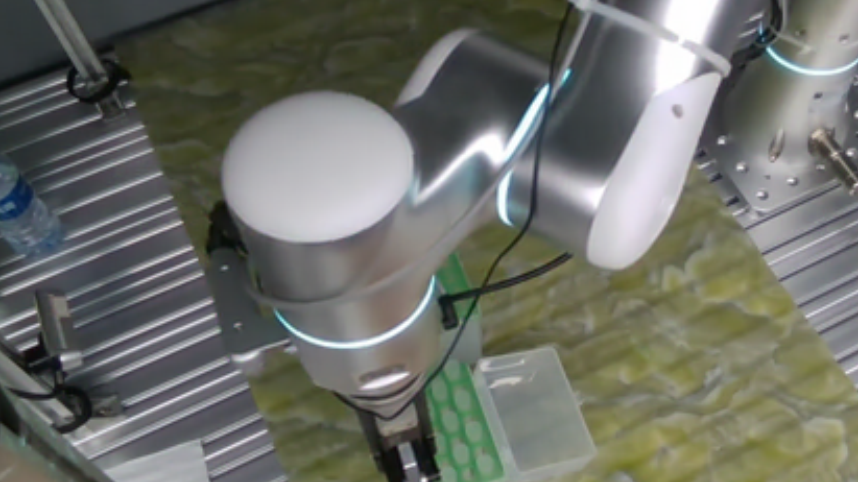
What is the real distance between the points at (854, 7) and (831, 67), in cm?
9.1
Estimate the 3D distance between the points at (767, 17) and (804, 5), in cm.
6.9
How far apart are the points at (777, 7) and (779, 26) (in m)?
0.021
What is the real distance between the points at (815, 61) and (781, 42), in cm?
4.2
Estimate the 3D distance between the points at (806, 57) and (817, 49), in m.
0.017
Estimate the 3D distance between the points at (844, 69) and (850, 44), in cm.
4.3
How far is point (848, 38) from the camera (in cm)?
103.4
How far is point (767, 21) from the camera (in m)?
1.072
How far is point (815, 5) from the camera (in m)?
0.998
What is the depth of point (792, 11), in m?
1.022
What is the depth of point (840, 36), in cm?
102.8
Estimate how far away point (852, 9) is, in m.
0.993
